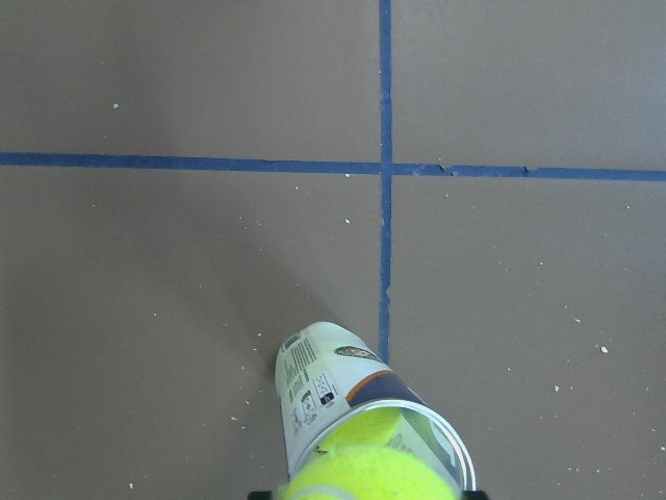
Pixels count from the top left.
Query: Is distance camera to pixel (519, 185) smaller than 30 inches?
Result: Yes.
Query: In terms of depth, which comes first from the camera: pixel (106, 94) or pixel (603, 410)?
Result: Pixel (106, 94).
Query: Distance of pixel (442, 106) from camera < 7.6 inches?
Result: No.
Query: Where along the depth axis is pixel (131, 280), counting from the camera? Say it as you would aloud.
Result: Fifteen inches.
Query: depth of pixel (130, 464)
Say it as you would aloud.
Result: Fifteen inches.
